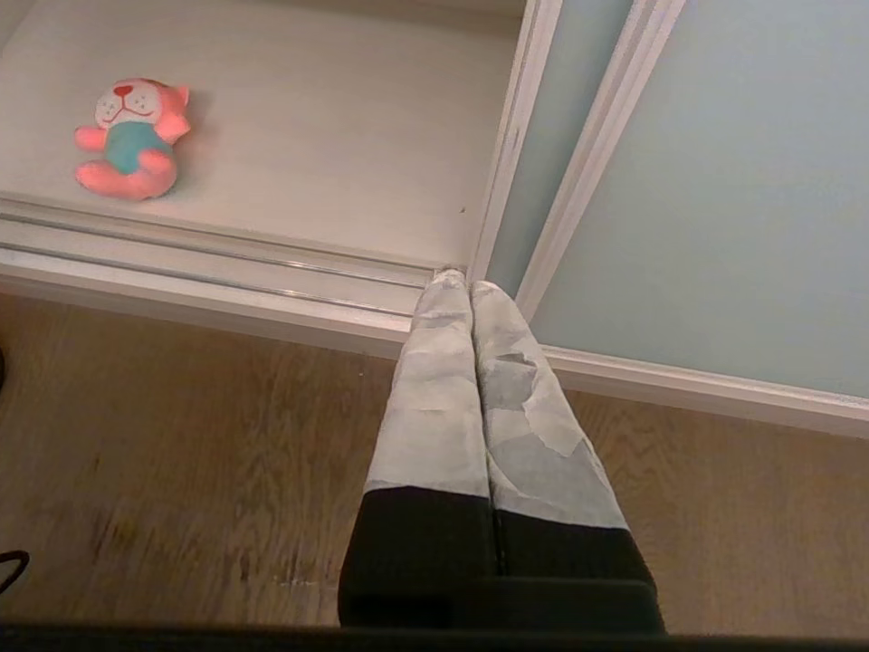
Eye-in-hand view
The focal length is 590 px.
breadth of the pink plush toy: 11.7 centimeters
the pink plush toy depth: 69.8 centimeters
